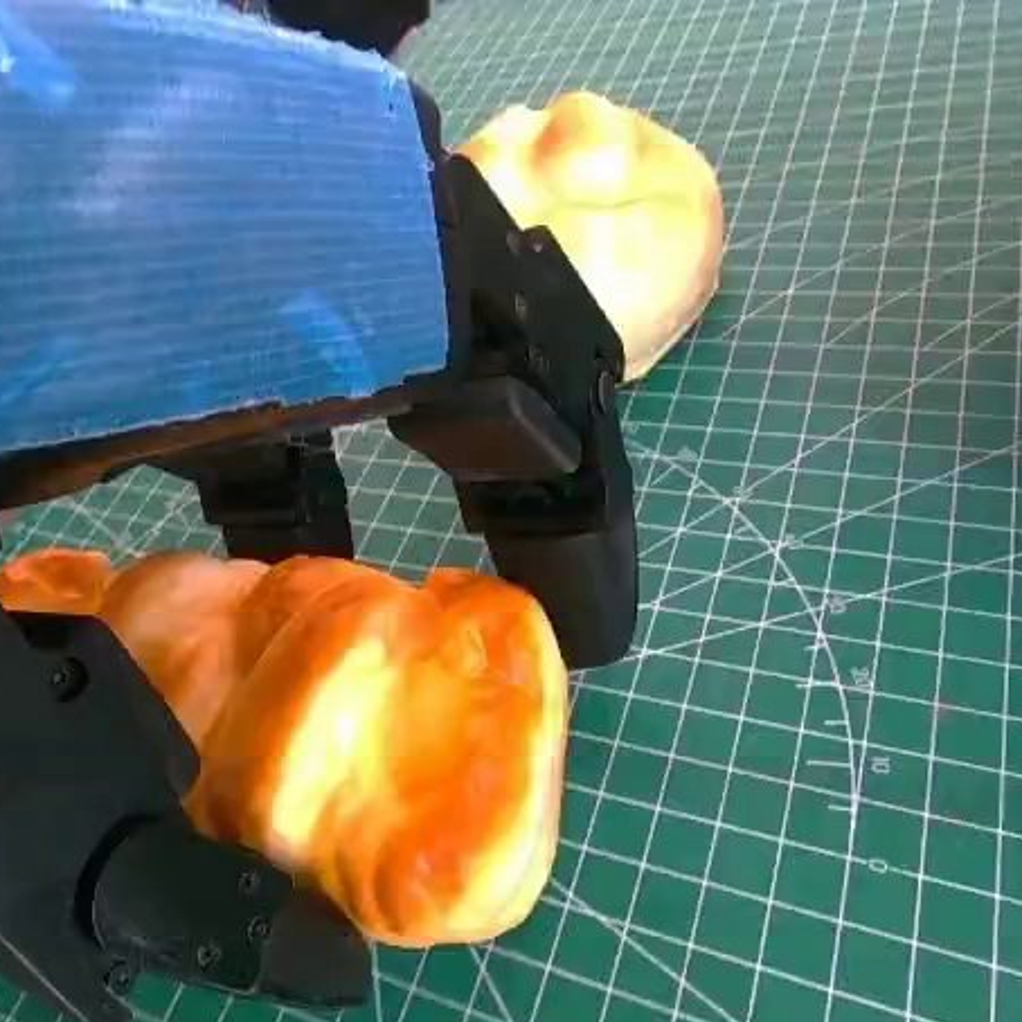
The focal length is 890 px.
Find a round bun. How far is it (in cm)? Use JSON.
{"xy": [617, 208], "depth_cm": 19.2}
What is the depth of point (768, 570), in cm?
16.9
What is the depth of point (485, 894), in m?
0.106
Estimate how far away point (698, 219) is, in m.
0.198
